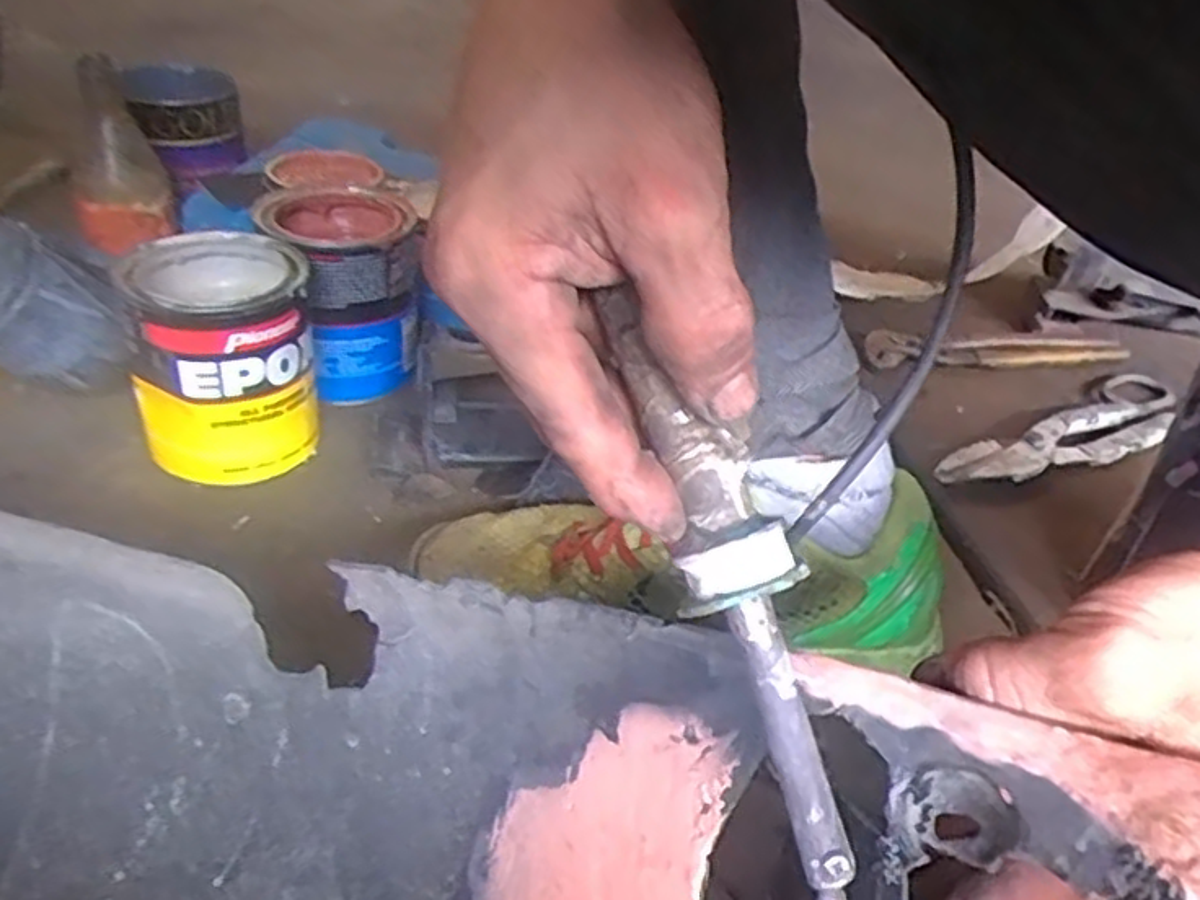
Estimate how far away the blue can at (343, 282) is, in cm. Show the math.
Opposite edges: (305, 187), (382, 398)
Physical size ≈ 15.6 cm
Size in the image = √((382 − 305)² + (398 − 187)²) = 225 px
Focal length ≈ 930 px
Distance from the camera = focal length × physical size / size in the image = 930 × 15.6 / 225 = 64.5 cm
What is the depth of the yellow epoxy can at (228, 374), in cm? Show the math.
Opposite edges: (218, 231), (218, 487)
Physical size ≈ 15.6 cm
Size in the image = 487 − 231 = 256 px
Distance from the camera = focal length × physical size / size in the image = 930 × 15.6 / 256 = 56.7 cm
